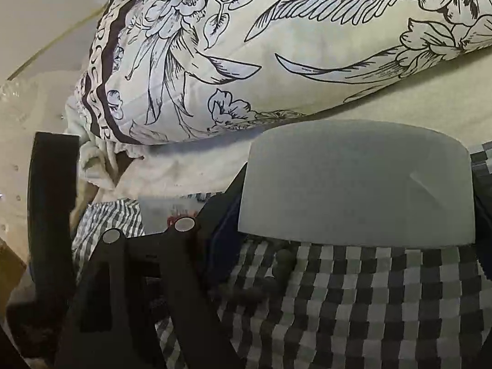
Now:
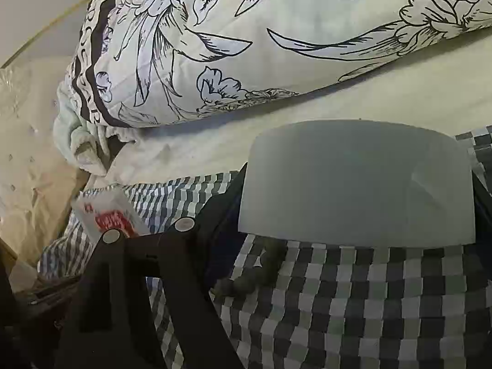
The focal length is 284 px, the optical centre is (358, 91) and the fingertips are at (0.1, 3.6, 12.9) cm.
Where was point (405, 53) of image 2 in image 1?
[406, 75]
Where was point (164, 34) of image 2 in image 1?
[175, 57]
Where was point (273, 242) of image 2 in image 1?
[283, 253]
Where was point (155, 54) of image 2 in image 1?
[167, 75]
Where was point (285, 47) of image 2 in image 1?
[292, 71]
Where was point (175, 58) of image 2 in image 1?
[187, 80]
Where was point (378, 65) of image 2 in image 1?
[381, 87]
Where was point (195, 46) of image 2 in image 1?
[206, 69]
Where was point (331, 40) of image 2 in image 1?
[336, 64]
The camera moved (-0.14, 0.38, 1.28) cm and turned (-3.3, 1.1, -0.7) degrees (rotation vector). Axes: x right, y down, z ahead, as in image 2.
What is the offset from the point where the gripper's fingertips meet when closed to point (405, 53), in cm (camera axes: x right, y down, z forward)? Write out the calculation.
Match in image 1: (406, 75)
Lens distortion: small
Without the rotation = (406, 75) rotated by (3.3, -1.1, 0.7) degrees = (401, 59)
Parallax in y = 59 - 53 = 6 px, too small to triangulate
Estimated depth ≈ 21.4 cm
Right of the camera = (x - centre x) × depth / focal length = (405 - 358) × 21.4 / 284 = 3.5 cm
Down from the camera = (y - centre y) × depth / focal length = (53 - 91) × 21.4 / 284 = -2.9 cm
Offset = (right, down, depth) - fingertips = (3.5, -2.9, 21.4) - (0.1, 3.6, 12.9) = (3.4, -6.5, 8.5) cm
Would closing now pinch that exact spot? no
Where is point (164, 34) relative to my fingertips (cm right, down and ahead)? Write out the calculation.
Match in image 1: (175, 57)
Lens distortion: too large to triangulate
Estimated depth ≈ 21.7 cm
Right of the camera ≈ -18.2 cm
Down from the camera ≈ -5.3 cm
Offset = (right, down, depth) - fingertips = (-18.2, -5.3, 21.7) - (0.1, 3.6, 12.9) = (-18.3, -8.9, 8.8) cm
Would closing now pinch that exact spot? no
